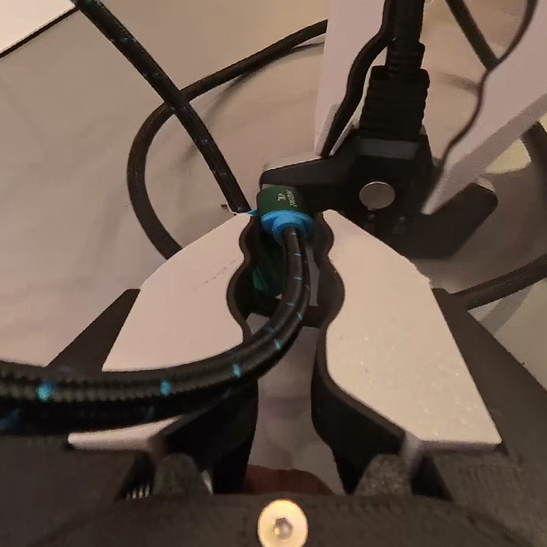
Depth-wise, the surface at <385, 264> exceeds the surface at <417, 346> by 0.021 meters.
The estimated depth of the surface at <445, 489> from the camera is 0.058 meters.
The z-distance from the camera to the bench at pixel <15, 135> is 0.237 meters.
The estimated distance from the surface at <393, 316> to the bench at pixel <15, 135> is 0.251 meters.
The picture puts the surface at <393, 316> at a depth of 0.085 meters.
The z-distance from the camera to the surface at <371, 110> is 0.135 meters.
